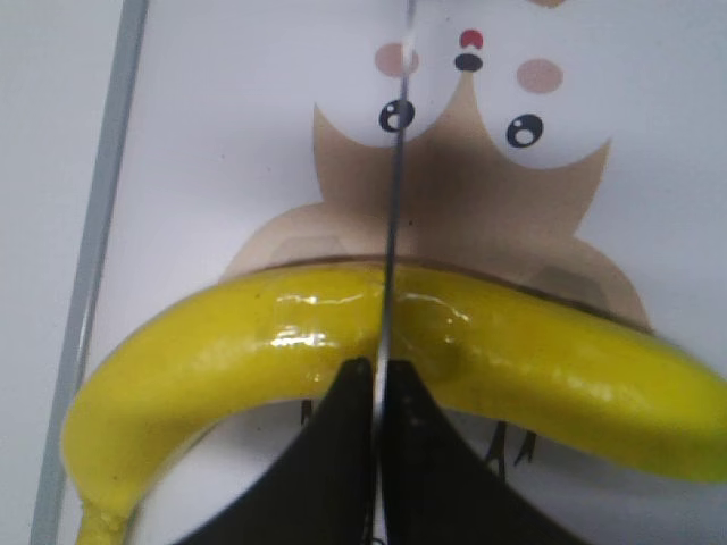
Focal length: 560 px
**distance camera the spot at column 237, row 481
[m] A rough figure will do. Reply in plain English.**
That's 0.16m.

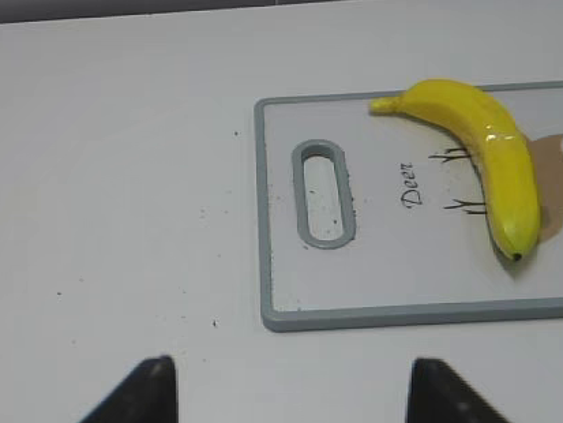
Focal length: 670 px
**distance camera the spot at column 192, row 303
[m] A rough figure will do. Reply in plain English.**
That's 0.42m.

